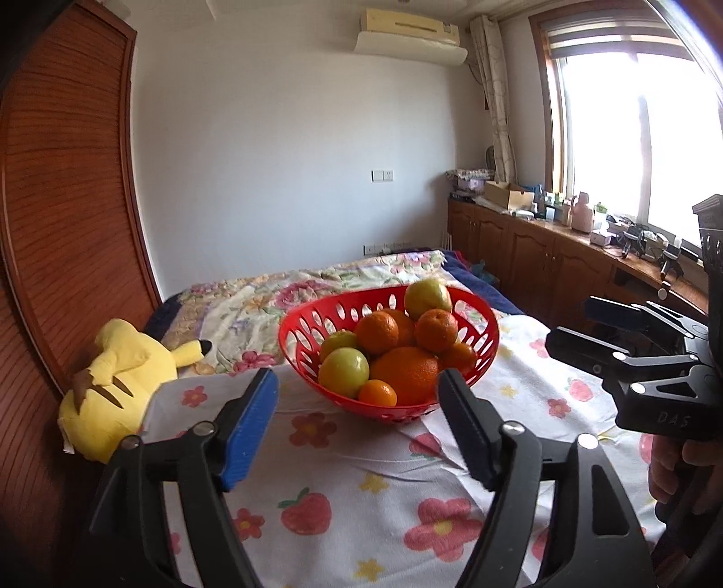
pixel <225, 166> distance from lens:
164 centimeters.
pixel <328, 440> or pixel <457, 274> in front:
Pixel <328, 440>.
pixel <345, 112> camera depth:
167 centimeters.
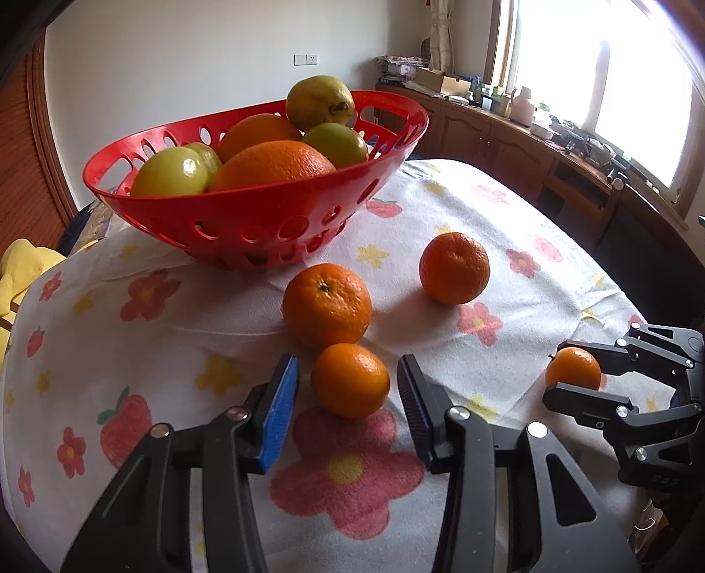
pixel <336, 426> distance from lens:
12 centimeters.
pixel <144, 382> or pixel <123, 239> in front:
Pixel <144, 382>.
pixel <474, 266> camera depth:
14 centimeters.
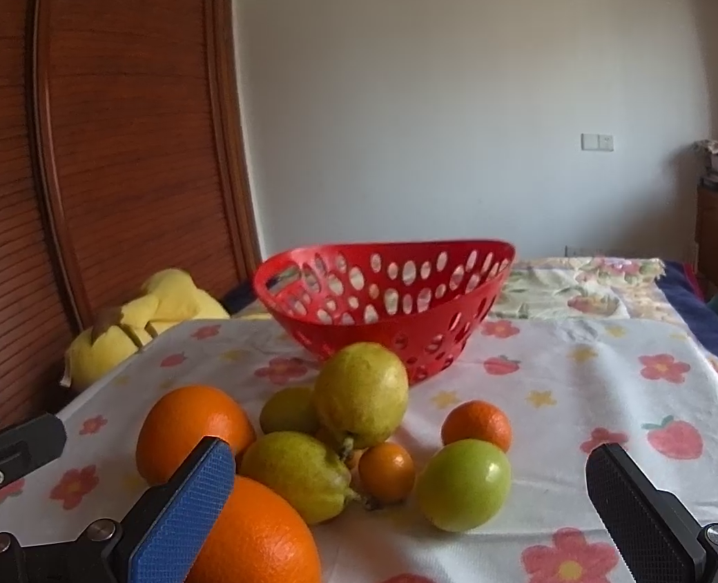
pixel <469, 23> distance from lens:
176 centimeters.
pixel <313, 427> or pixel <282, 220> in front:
Pixel <313, 427>.
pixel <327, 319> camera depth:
46 centimeters.
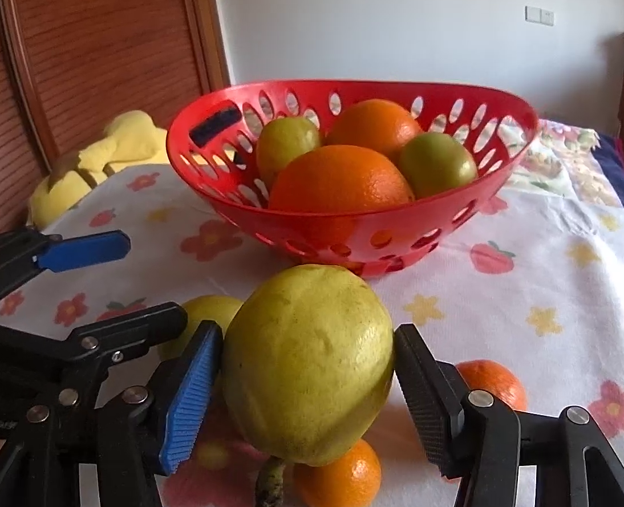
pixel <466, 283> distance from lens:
21 centimeters.
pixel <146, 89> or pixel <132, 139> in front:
Pixel <132, 139>.
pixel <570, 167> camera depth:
82 centimeters.
